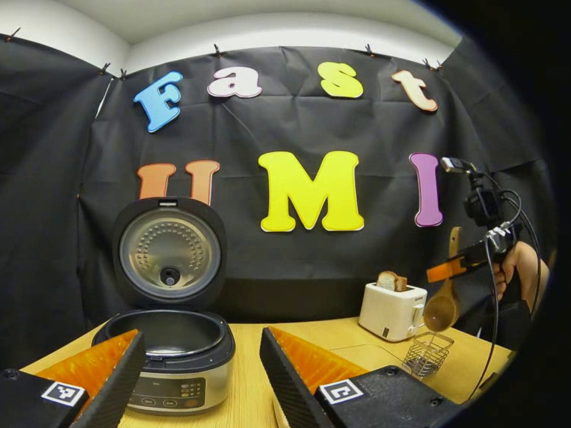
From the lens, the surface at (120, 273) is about 35.0 centimetres away.
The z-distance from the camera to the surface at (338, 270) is 73.7 centimetres.
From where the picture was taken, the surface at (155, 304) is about 37.7 centimetres away.
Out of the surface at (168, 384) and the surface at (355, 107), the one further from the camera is the surface at (355, 107).
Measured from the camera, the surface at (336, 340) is 57.6 centimetres away.
